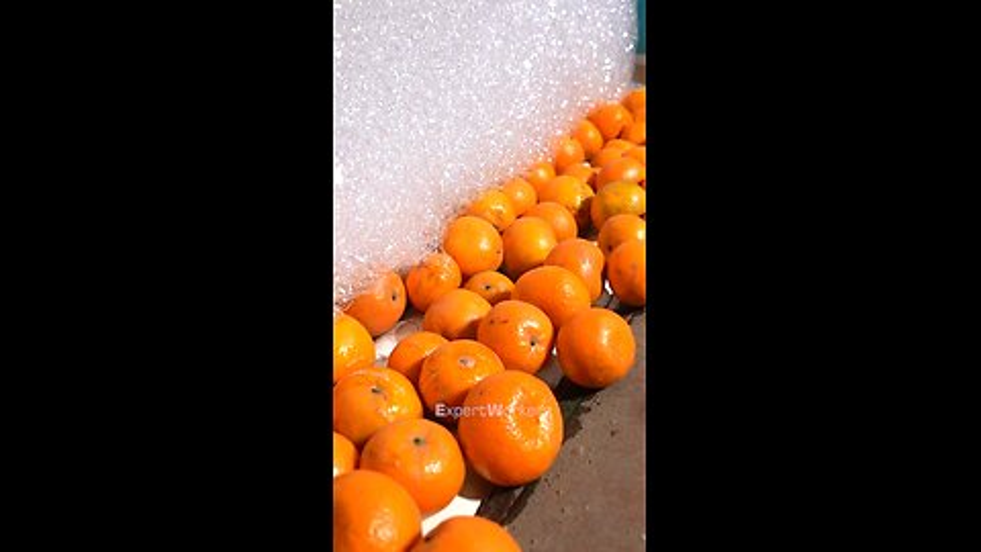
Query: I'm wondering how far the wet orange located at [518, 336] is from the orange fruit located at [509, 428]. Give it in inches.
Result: 4.3 in.
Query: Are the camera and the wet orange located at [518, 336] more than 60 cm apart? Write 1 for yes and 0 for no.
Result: 1
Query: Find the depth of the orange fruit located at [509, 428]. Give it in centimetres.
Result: 72.2 cm.
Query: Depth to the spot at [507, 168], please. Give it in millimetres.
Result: 1099 mm.
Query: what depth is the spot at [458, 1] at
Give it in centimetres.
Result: 95.9 cm.
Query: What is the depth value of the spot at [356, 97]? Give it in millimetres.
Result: 831 mm.
